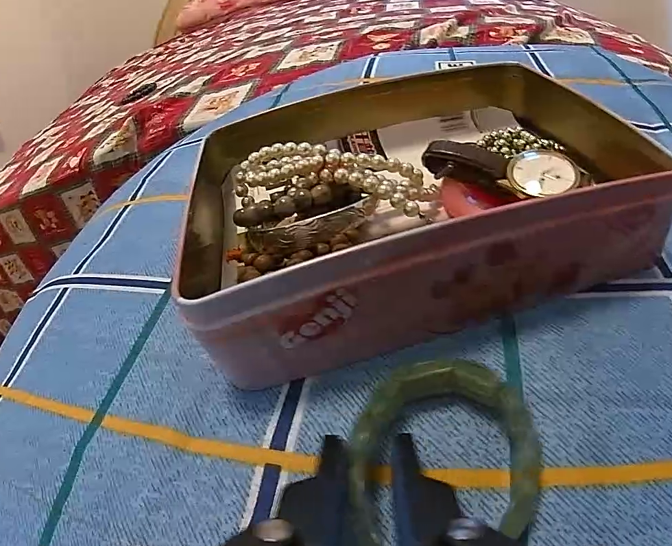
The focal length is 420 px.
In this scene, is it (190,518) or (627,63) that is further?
(627,63)

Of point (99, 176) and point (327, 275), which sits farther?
point (99, 176)

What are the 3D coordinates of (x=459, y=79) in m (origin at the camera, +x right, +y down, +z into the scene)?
(0.074, -0.124, 0.238)

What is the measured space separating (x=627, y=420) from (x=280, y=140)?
229 mm

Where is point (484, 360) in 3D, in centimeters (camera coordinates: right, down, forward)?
(5.2, 3.0, 13.8)

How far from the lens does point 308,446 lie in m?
0.13

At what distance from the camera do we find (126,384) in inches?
6.17

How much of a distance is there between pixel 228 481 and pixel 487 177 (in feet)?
0.55

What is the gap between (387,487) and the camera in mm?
113

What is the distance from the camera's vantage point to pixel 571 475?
0.10 meters

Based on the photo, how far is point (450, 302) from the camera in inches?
5.50

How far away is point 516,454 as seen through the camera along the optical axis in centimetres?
10.9

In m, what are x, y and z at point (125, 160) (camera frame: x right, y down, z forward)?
(-0.300, -0.169, 0.537)

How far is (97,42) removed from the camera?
2114mm

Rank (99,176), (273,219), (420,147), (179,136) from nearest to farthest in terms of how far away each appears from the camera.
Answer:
(273,219) → (420,147) → (179,136) → (99,176)

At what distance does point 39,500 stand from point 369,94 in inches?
10.35

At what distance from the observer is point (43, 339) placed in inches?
7.34

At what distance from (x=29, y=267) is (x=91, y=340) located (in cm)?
70.5

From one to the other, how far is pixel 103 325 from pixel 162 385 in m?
0.06

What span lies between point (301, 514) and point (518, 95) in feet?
0.88

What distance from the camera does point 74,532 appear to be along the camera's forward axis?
0.345 ft

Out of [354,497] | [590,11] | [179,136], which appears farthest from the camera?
[590,11]

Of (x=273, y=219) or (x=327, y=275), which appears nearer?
(x=327, y=275)
